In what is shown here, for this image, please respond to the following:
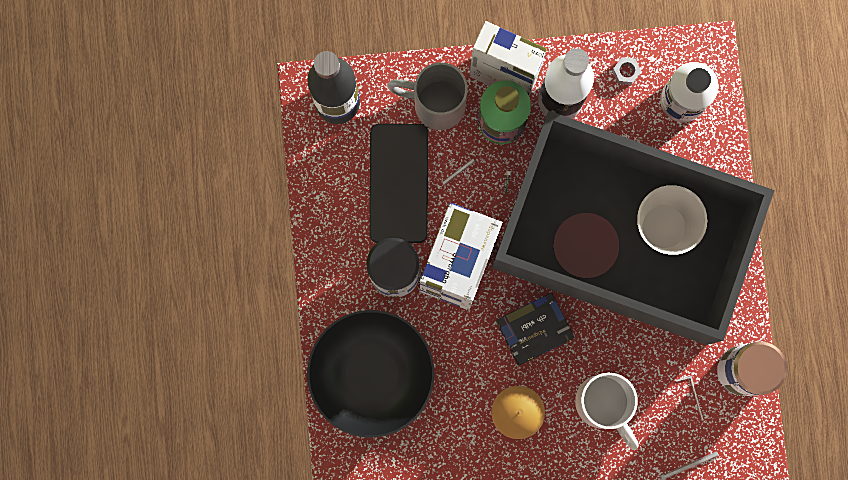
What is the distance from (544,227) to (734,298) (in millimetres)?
275

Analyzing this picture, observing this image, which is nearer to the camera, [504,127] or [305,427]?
[504,127]

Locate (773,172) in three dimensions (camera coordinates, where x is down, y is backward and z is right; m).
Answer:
(-0.129, -3.013, 0.667)

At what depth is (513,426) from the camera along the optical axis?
2005 millimetres

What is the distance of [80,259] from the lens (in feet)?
9.836

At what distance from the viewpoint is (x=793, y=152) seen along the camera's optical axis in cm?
301.7

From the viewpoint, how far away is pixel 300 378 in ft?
9.748

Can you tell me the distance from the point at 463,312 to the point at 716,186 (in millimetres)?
367

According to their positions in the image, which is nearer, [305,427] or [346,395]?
[346,395]

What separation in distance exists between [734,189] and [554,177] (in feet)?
0.788

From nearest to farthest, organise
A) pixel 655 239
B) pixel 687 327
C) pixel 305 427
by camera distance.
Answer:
pixel 687 327 → pixel 655 239 → pixel 305 427

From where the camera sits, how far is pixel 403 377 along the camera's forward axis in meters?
2.066

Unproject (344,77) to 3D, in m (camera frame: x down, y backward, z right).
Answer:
(-0.200, -1.944, -0.098)

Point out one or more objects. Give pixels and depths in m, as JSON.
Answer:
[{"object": "box", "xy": [505, 58], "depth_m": 1.948}, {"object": "mug", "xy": [436, 95], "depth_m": 2.109}]

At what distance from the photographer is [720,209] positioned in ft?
6.861

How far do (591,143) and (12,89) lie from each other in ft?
4.680

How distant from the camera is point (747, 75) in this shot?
3.034m

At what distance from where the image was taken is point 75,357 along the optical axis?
2977mm
